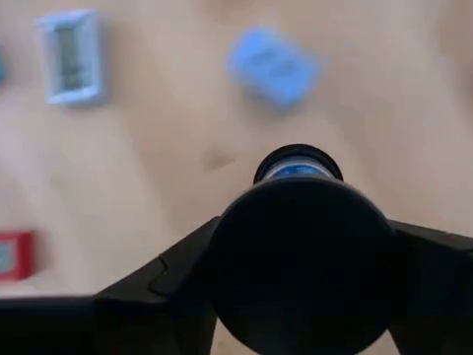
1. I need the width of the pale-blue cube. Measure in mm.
About 64mm
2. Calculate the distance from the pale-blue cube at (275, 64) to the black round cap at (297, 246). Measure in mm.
About 188mm
